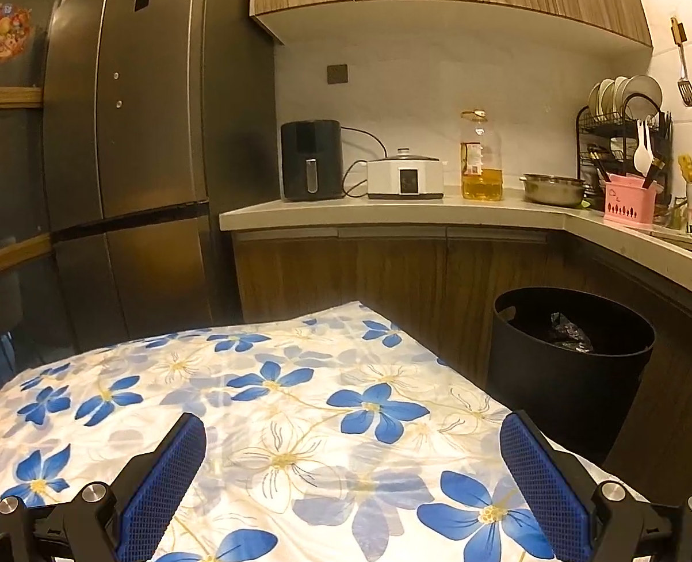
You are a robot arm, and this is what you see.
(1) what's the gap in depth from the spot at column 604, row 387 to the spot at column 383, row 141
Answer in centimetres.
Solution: 109.9 centimetres
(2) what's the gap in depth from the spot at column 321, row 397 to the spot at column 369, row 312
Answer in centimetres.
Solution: 28.9 centimetres
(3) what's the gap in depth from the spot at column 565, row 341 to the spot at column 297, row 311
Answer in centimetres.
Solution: 69.0 centimetres
